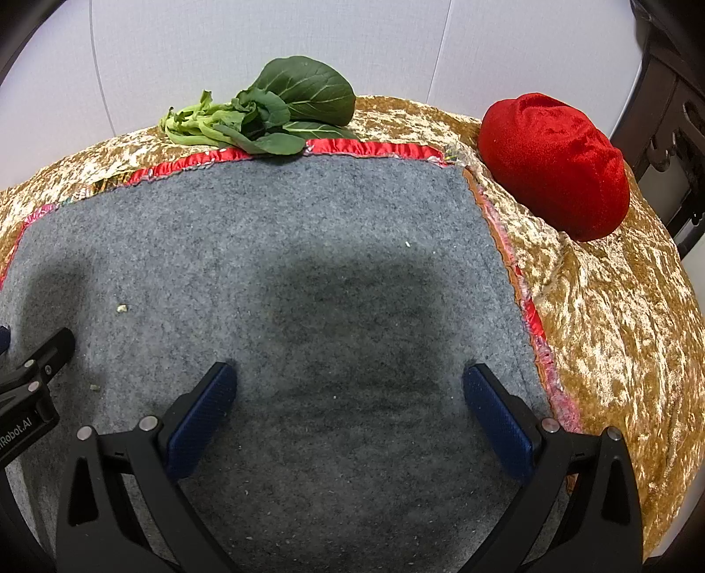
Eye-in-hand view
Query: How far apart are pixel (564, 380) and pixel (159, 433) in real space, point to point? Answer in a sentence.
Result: I get 169 millimetres.
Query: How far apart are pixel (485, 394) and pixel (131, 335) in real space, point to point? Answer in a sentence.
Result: I get 154 millimetres.
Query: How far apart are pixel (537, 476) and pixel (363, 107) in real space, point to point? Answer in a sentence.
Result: I get 291 millimetres.
